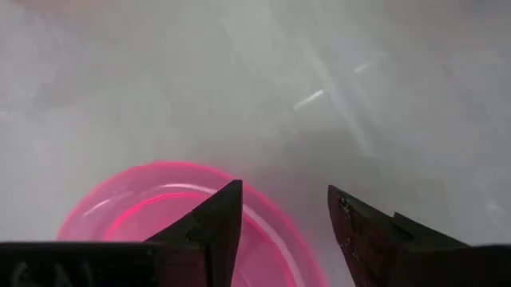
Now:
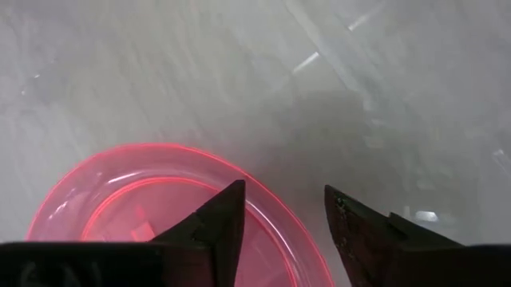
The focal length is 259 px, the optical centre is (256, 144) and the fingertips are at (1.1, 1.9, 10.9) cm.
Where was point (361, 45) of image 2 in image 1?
[361, 87]
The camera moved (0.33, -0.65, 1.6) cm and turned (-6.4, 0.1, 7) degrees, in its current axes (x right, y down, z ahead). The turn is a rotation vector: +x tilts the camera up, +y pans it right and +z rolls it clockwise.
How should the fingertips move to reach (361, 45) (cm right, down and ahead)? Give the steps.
Match in image 1: (361, 87)
Lens distortion: small
Without the rotation = (361, 87) rotated by (6.4, -0.1, -7) degrees = (354, 43)
Disparity in x = 354 − 361 = -7 px, too small to triangulate
Depth ≈ 10.0 cm
Right of the camera = (x − centre x) × depth / focal length = (361 − 256) × 10.0 / 259 = 4.1 cm
Down from the camera = (y − centre y) × depth / focal length = (45 − 144) × 10.0 / 259 = -3.8 cm
From the fingertips = (right, down, depth) − fingertips = (4.1, -3.8, 10.0) − (1.1, 1.9, 10.9) = (3.0, -5.7, -0.9) cm
Would the fingertips close on that exact spot? no
